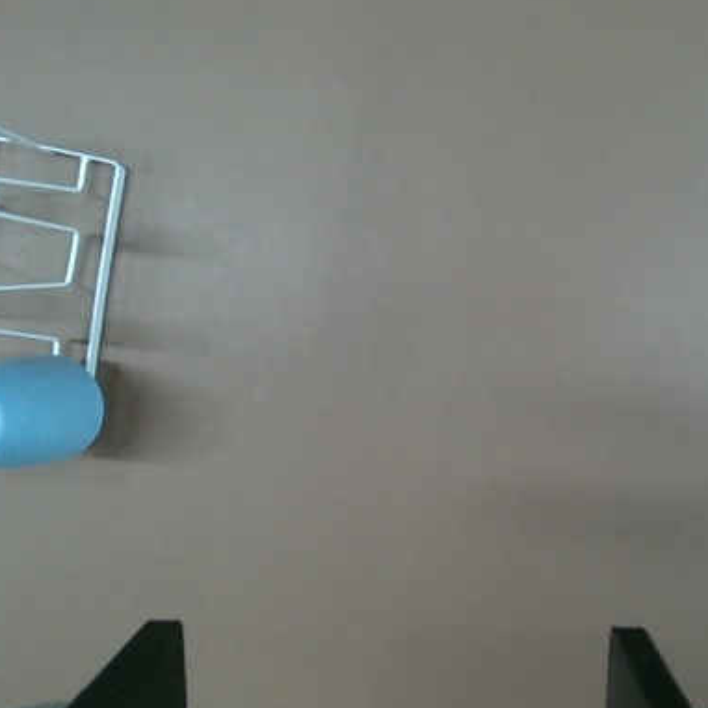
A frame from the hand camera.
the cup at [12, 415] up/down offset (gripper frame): up by 27 millimeters
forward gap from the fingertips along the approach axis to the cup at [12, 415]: 264 millimeters
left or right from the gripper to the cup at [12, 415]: left
